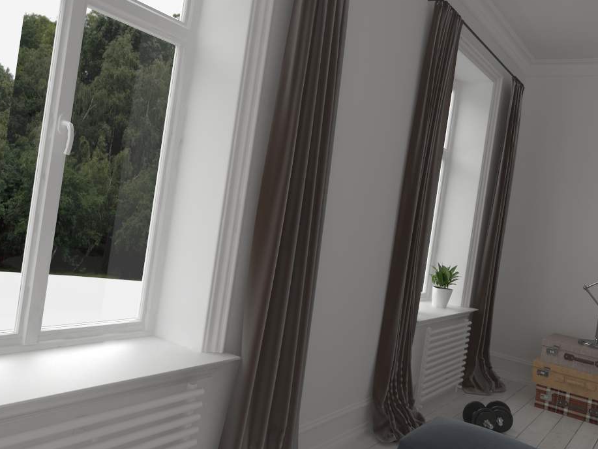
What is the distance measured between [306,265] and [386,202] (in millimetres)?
1110

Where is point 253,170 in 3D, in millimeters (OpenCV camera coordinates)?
(-189, -225, 2390)

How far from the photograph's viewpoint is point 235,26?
7.66 feet

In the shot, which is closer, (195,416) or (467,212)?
(195,416)

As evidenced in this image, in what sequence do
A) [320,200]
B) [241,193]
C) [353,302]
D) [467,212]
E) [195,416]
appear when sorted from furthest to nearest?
[467,212]
[353,302]
[320,200]
[241,193]
[195,416]

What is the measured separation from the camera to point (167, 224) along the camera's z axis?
248cm

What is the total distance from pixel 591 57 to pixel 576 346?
2.56 metres

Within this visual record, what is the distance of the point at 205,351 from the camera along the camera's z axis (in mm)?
2338

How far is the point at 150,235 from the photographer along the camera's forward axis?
8.03 ft

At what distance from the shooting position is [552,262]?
17.4ft

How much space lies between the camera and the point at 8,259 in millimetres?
1964

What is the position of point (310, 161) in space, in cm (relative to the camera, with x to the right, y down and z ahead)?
(5, -27, 249)

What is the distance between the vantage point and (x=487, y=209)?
16.7 ft

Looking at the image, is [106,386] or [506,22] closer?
[106,386]

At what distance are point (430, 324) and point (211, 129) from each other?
2566mm

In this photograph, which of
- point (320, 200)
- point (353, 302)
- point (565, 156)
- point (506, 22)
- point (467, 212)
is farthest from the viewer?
point (565, 156)

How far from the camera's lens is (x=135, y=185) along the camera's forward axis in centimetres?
235

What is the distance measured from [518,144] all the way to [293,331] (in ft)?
12.9

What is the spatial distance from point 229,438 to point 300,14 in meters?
1.74

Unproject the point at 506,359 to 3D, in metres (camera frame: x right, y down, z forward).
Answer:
(1.97, 1.28, 5.48)

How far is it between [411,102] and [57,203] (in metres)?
2.25

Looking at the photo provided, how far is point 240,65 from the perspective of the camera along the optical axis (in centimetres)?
231

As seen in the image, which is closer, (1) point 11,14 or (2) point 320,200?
(1) point 11,14
